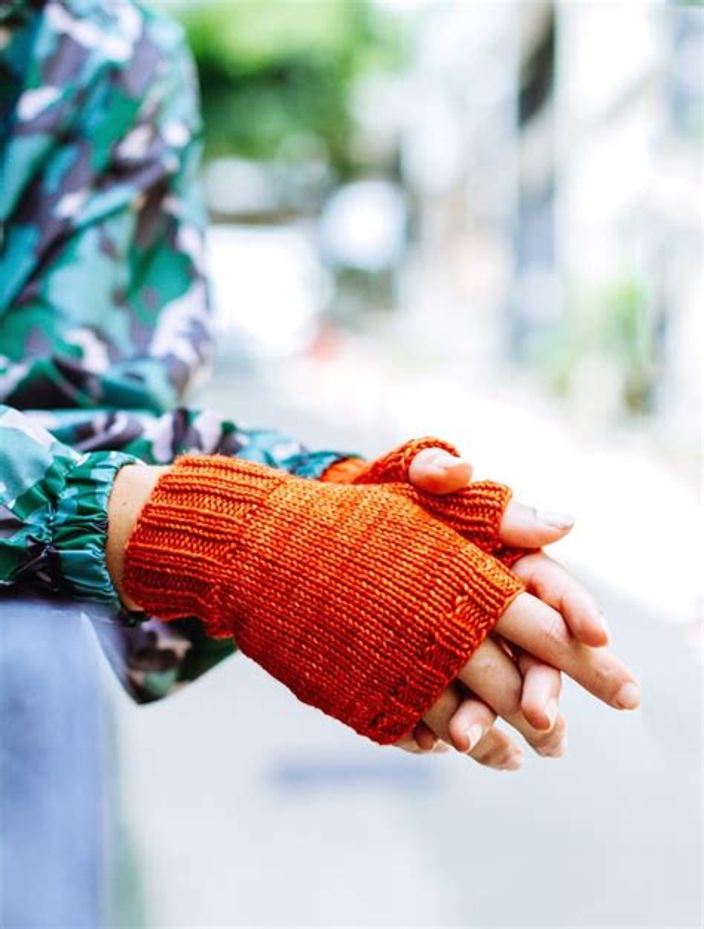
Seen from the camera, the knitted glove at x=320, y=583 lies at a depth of 77.4 cm.
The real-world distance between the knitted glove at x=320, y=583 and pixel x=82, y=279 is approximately 28.0 cm.
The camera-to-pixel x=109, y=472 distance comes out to 81.1 cm.
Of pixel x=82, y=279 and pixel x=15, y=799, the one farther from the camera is pixel x=82, y=279.
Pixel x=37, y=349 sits 93.5 cm from the camera.
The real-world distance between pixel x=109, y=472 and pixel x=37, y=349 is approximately 15.1 cm.
